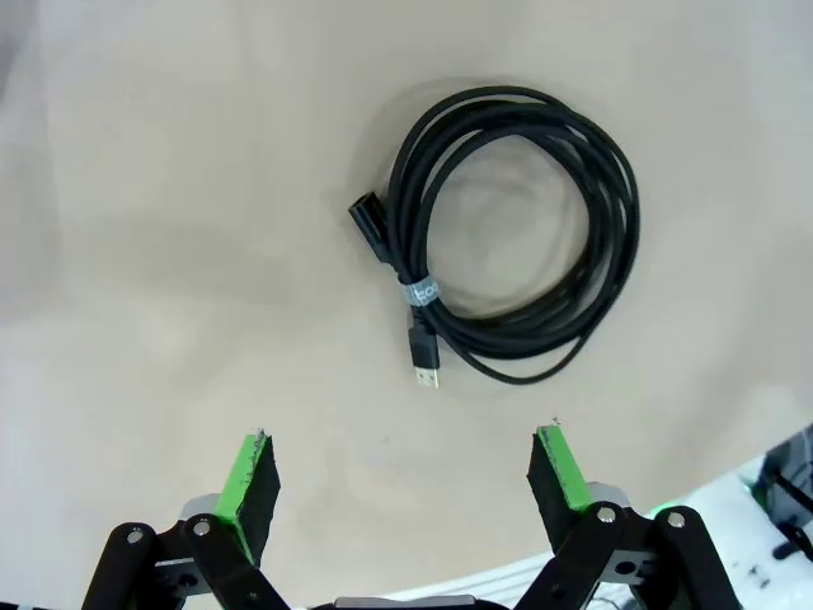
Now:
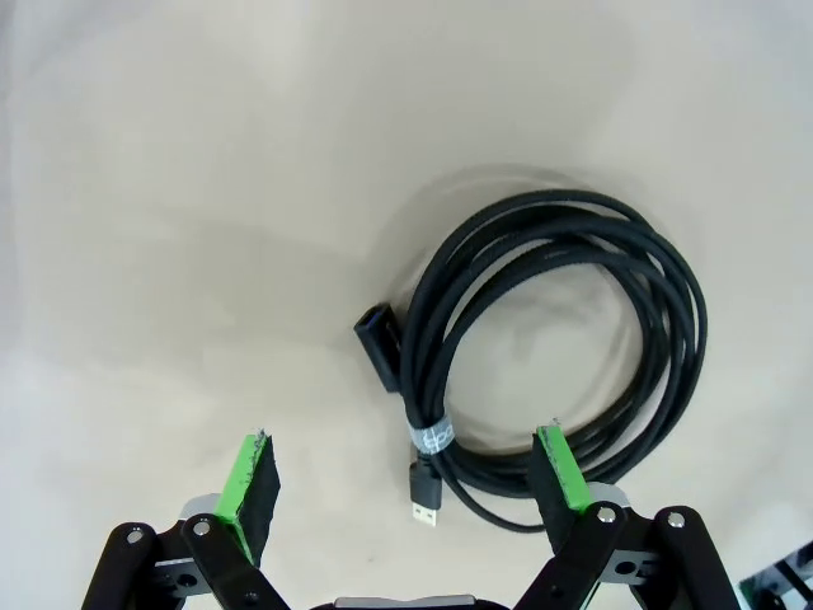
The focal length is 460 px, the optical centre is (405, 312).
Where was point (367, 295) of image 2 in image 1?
[355, 185]
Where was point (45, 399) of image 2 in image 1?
[85, 326]
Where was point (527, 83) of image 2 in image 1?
[459, 17]
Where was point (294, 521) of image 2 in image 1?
[313, 404]
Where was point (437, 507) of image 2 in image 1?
[437, 366]
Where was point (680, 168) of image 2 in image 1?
[593, 68]
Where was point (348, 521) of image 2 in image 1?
[360, 398]
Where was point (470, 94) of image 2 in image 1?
[416, 30]
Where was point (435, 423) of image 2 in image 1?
[421, 279]
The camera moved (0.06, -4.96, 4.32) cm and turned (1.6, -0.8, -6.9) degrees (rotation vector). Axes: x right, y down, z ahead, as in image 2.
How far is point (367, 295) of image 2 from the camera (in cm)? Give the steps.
Same point in image 1: (355, 185)
Lens distortion: small
Without the rotation = (355, 185) rotated by (-1.6, 0.8, 6.9) degrees = (377, 194)
Disparity in y = 194 - 295 = -101 px
Pixels from centre = 194 - 312 = -118 px
Depth = (focal length * move down - pixels from centre * move ahead) / disparity = (460 * (-4.96) - (-118) * 4.32) / (-101) = (-2281.6 - (-509.76)) / (-101) = -1771.84 / (-101) = 17.5 cm
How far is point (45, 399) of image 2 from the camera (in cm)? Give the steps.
Same point in image 1: (85, 326)
Lens distortion: too large to triangulate
Estimated depth ~ 17.1 cm
